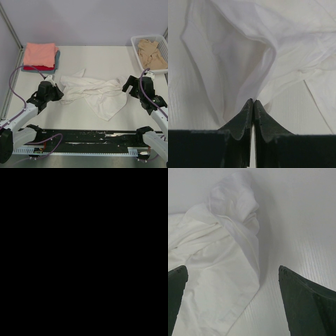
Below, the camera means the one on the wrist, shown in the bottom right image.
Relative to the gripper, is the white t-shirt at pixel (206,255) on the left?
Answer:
yes
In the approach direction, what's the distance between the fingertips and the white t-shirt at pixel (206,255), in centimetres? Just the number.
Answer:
11.1
